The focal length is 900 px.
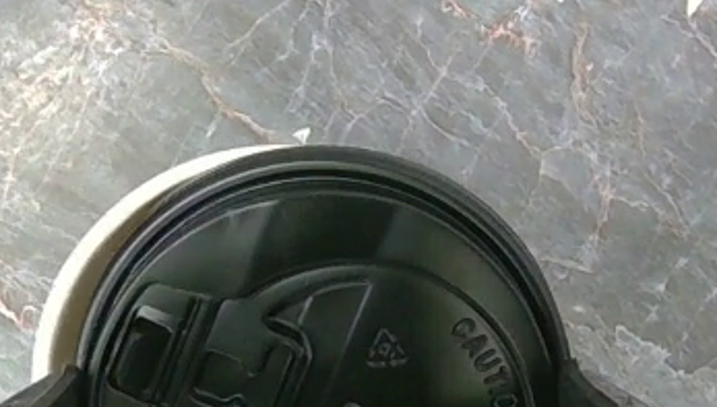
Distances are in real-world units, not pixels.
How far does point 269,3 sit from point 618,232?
0.424 ft

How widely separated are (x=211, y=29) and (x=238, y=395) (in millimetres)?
151

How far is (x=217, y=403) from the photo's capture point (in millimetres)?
145

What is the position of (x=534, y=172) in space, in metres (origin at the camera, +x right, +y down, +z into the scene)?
(0.054, -0.009, 0.282)

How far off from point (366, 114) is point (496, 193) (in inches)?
1.86

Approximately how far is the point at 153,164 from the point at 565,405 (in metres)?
0.164

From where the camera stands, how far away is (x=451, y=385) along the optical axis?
14.6cm

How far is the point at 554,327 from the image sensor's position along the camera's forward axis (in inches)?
5.94

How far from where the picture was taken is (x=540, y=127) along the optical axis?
0.924ft

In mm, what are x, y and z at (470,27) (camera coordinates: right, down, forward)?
(34, -53, 278)

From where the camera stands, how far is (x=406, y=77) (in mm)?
276

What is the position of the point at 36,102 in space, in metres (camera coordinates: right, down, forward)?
(-0.095, -0.029, 0.264)

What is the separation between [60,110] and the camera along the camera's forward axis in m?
0.264

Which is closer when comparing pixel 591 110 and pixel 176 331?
pixel 176 331

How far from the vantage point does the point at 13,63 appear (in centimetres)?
26.3

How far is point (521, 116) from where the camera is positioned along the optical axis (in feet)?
0.921

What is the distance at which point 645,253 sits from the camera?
0.287m

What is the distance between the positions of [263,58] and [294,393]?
0.482 feet

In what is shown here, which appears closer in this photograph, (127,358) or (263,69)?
(127,358)
